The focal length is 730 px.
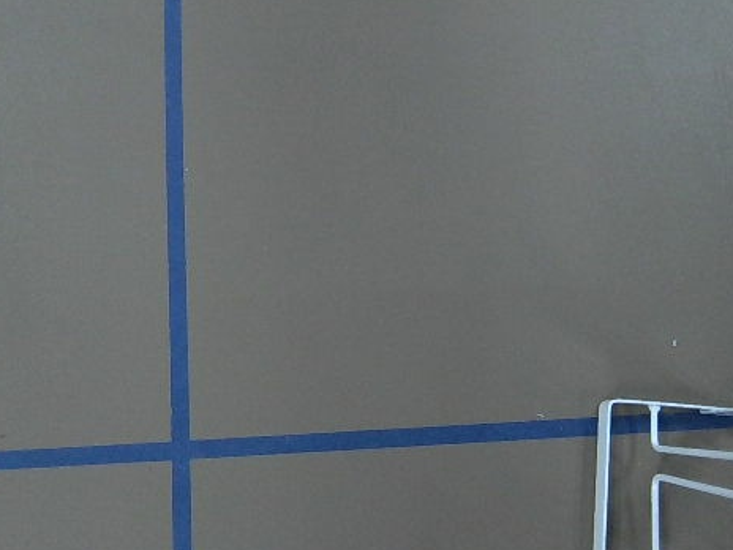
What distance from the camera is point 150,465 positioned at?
39.4 centimetres

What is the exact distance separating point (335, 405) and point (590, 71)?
24.9 centimetres

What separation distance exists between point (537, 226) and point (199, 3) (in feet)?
0.798

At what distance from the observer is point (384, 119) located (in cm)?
43.7

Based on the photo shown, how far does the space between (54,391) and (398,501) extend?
0.200 m

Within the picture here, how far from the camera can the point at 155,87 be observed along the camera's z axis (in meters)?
0.436

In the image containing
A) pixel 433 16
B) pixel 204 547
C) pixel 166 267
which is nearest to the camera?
pixel 204 547

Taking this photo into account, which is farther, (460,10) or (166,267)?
(460,10)

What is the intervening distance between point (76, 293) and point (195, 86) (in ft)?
0.461

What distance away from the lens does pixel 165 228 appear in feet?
1.376

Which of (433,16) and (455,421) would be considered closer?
(455,421)

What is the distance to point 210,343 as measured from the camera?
0.408 meters

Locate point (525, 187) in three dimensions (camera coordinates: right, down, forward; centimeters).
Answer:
(9.2, -5.1, 43.2)

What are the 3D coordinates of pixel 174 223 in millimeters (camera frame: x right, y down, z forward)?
(-111, -30, 420)

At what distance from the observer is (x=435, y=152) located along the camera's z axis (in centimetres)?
43.4

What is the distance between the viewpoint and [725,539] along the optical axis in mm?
399

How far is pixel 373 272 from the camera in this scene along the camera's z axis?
419mm

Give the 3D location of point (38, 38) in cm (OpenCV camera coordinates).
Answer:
(-19.8, -14.3, 43.9)

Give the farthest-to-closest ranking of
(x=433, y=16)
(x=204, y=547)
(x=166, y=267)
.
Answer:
(x=433, y=16) > (x=166, y=267) > (x=204, y=547)

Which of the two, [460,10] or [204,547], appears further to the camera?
[460,10]

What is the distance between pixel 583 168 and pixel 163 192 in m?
0.245

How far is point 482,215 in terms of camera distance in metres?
0.428

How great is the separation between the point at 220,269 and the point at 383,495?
0.509 ft
